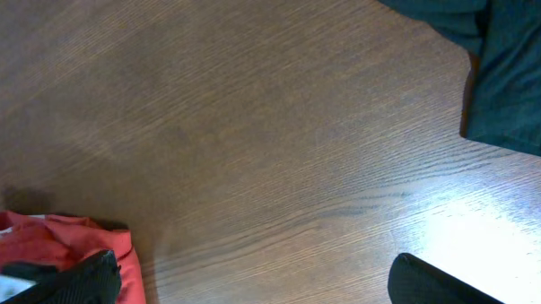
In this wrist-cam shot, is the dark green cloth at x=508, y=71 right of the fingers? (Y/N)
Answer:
Y.
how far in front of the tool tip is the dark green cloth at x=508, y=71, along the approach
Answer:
Approximately 18.9 centimeters.
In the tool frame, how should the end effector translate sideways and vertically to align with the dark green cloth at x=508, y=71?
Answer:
21.9 centimeters to the right, 3.8 centimeters up.
